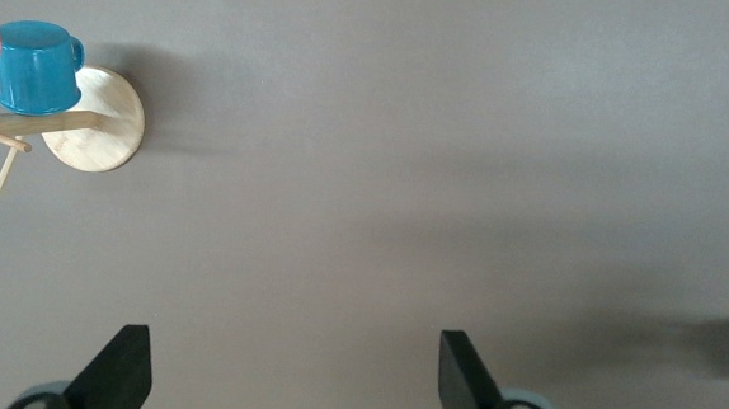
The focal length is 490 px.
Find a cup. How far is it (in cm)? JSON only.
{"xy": [41, 57], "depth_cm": 44.5}
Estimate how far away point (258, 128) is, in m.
0.604
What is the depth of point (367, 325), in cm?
63.6
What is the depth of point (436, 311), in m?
0.630
